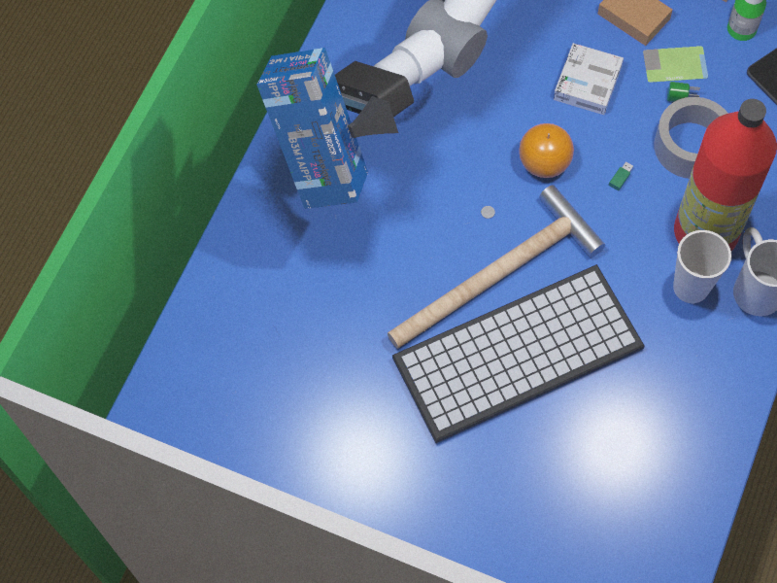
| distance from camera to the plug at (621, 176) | 201 centimetres |
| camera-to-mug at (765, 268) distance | 194 centimetres |
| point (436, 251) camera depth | 198 centimetres |
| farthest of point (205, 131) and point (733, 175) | Point (205, 131) |
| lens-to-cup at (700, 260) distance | 193 centimetres |
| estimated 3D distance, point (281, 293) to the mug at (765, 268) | 64 centimetres |
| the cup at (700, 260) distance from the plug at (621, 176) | 17 centimetres |
